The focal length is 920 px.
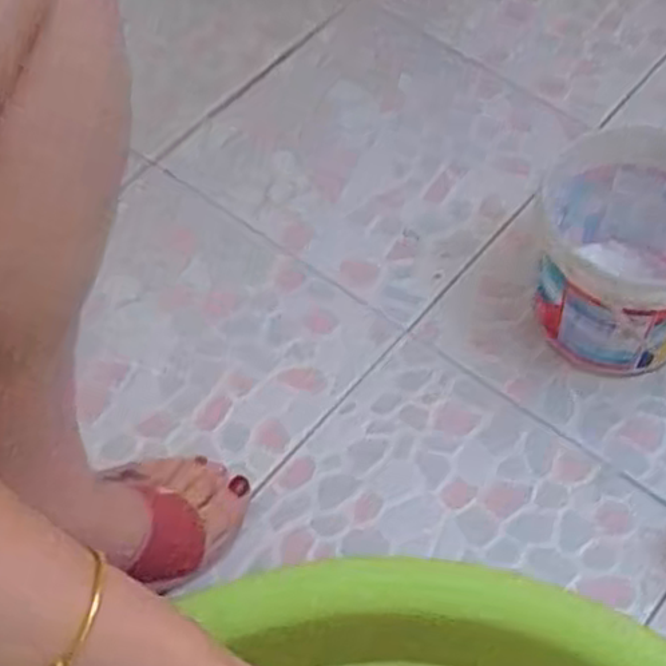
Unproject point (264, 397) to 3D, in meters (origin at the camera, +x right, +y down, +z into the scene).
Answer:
(-0.052, 0.054, 0.745)

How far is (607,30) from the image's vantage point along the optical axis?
3.050 ft

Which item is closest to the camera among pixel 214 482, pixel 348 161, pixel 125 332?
pixel 214 482

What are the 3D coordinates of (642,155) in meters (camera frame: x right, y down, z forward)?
(0.239, -0.135, 0.697)

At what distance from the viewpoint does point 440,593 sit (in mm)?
464

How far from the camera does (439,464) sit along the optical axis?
700mm

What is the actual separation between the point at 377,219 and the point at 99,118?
19.18 inches

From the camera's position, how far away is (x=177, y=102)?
90.5 centimetres

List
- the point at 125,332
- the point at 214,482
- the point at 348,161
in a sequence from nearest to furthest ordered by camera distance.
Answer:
the point at 214,482 → the point at 125,332 → the point at 348,161

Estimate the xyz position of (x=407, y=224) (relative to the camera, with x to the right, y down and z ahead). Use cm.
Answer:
(6.9, -9.4, 82.7)

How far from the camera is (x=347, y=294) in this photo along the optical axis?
789mm

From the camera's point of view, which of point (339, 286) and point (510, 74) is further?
point (510, 74)

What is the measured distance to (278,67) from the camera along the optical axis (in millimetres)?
923

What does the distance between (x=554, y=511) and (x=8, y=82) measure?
0.477 meters

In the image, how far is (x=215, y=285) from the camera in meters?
0.799

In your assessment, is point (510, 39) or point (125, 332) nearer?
point (125, 332)

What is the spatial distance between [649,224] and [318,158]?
11.82 inches

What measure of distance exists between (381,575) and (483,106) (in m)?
0.551

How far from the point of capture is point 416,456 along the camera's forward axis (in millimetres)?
708

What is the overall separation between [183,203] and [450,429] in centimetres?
31.1

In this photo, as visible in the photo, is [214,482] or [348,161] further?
[348,161]

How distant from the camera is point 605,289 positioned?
63.4cm

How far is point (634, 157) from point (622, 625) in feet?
1.296
